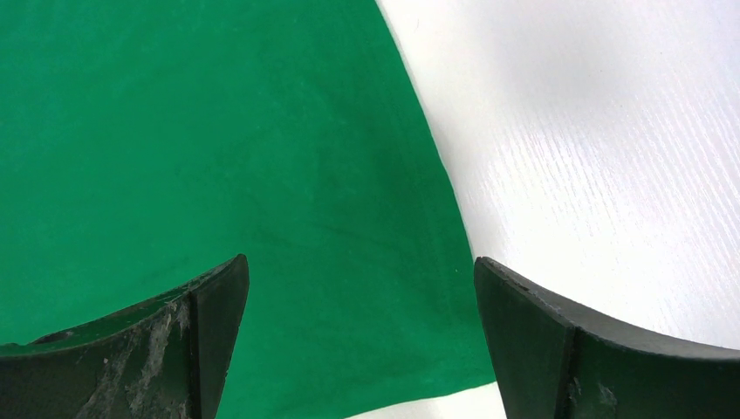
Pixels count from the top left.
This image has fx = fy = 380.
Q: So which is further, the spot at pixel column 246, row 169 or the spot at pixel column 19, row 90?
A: The spot at pixel column 19, row 90.
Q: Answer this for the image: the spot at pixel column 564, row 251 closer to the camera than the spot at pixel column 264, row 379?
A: Yes.
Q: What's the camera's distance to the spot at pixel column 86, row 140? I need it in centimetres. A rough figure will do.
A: 27 cm.
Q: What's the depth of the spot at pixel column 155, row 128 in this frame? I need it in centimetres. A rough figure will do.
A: 25 cm.
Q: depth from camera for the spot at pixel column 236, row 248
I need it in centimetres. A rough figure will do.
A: 24 cm.
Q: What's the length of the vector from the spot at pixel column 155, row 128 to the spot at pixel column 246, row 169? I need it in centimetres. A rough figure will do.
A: 7 cm.
